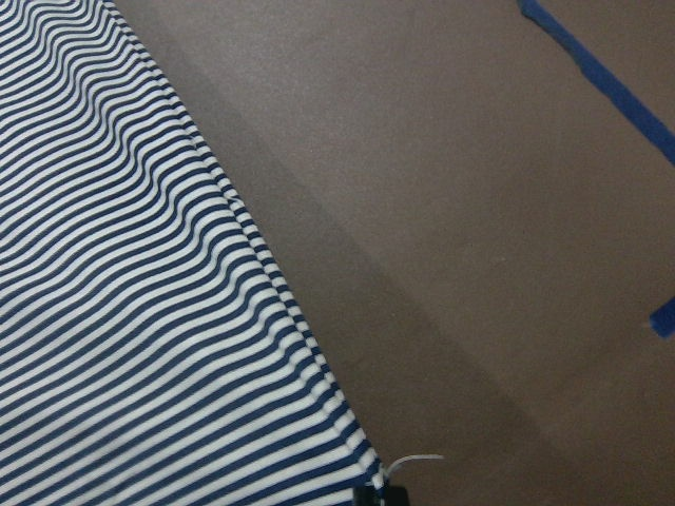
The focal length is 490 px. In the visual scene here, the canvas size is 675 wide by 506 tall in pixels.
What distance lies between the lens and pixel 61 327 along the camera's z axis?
19.0 cm

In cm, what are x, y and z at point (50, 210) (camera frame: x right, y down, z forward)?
(-12.3, -1.8, 20.7)

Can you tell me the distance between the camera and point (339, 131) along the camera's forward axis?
0.23 meters

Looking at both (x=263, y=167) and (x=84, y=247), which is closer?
(x=84, y=247)

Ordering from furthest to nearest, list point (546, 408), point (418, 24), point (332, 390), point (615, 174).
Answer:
point (418, 24) > point (615, 174) > point (546, 408) > point (332, 390)

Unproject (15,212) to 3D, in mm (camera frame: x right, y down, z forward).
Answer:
(-139, -17, 209)

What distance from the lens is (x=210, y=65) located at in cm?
24.3

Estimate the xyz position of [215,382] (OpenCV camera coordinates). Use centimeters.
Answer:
(-4.4, 4.7, 17.4)

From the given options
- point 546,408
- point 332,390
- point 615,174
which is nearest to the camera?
point 332,390

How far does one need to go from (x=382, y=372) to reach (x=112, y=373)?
0.10 metres

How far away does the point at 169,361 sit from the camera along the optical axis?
0.18 meters

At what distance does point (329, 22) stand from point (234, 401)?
0.606 feet

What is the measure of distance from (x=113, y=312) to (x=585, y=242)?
19.3 centimetres

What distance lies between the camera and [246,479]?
16.3 centimetres

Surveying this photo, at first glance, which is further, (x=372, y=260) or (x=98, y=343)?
(x=372, y=260)

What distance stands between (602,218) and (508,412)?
91mm

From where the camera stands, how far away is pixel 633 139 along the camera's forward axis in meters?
0.21

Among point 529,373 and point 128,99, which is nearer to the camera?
point 529,373

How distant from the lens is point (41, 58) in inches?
9.28

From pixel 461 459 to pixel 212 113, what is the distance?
189 millimetres

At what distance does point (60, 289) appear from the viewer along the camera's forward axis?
194mm

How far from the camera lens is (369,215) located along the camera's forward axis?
21.6 cm

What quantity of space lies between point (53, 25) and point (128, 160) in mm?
92
